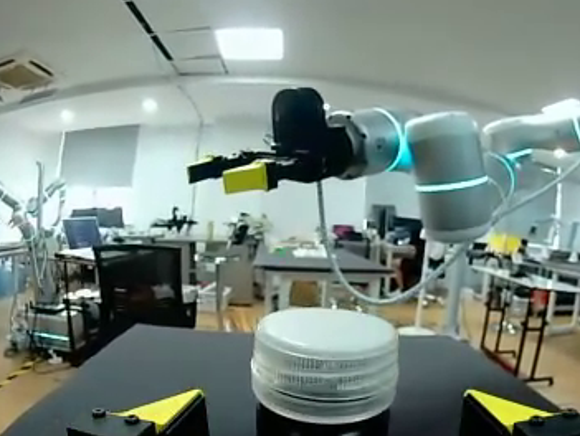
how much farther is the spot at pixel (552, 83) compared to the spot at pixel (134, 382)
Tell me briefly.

Around 191.3 cm deeper.

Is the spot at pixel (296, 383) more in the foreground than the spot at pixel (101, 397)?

yep

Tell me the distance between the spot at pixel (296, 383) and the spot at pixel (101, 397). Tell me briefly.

approx 42.1 cm

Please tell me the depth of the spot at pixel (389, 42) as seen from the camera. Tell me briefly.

241.5 cm from the camera.

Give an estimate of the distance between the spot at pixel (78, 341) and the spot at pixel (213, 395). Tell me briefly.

Roughly 208.8 cm in a straight line.

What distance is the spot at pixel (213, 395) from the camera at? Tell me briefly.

Roughly 40.8 cm from the viewpoint.

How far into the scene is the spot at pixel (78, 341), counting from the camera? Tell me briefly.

Looks like 192.6 cm.

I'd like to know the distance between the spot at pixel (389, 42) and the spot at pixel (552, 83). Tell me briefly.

Straight line: 155.6 cm.

